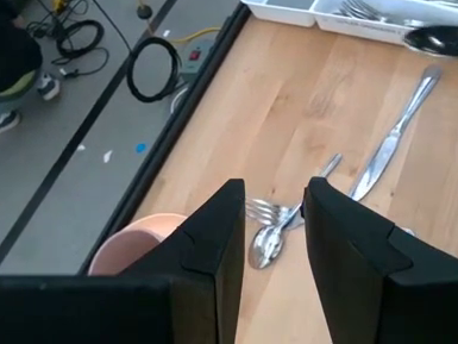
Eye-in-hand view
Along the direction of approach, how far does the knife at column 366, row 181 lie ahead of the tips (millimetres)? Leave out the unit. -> 304
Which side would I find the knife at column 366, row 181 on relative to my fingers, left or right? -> right
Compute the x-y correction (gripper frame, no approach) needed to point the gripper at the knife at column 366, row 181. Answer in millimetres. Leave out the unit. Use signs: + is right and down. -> [140, 149]
